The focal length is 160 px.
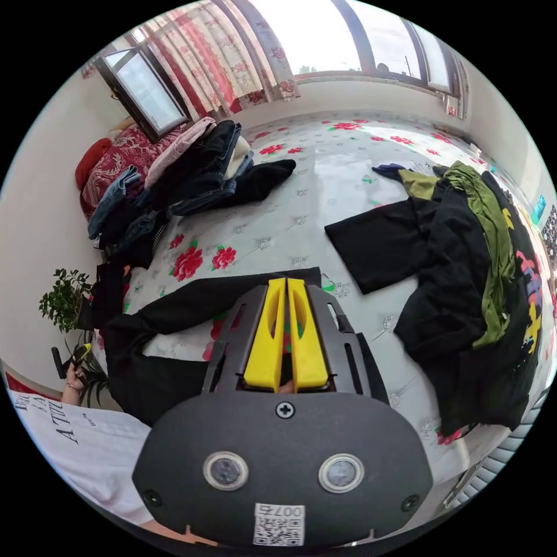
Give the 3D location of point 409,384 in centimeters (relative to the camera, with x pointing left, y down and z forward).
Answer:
(-27.5, 21.0, 23.5)

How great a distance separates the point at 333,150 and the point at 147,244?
1131 mm

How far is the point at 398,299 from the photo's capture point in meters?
0.319

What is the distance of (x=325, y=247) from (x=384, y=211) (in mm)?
235

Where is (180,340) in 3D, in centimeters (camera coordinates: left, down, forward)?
(31.1, 18.1, 44.9)

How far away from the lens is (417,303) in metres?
0.278

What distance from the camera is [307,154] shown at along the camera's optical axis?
71.5 cm

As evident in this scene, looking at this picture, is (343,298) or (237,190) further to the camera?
(237,190)

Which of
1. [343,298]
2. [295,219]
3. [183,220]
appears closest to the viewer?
[343,298]

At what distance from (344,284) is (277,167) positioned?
521 mm

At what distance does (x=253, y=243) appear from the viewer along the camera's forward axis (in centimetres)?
52.5

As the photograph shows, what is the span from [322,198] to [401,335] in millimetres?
493

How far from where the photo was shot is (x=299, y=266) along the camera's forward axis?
1.426 ft

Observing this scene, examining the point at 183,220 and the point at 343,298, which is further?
the point at 183,220

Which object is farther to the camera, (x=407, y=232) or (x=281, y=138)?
(x=281, y=138)

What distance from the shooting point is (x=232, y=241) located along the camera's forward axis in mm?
564

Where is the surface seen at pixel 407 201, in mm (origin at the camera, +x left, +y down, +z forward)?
(-429, -274, 401)

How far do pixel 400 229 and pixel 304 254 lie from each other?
29.9cm

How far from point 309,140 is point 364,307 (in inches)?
42.94

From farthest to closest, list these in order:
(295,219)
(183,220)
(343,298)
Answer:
1. (183,220)
2. (295,219)
3. (343,298)

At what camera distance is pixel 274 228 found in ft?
1.732

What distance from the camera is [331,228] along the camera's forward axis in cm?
43.6

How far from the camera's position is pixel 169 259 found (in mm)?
660
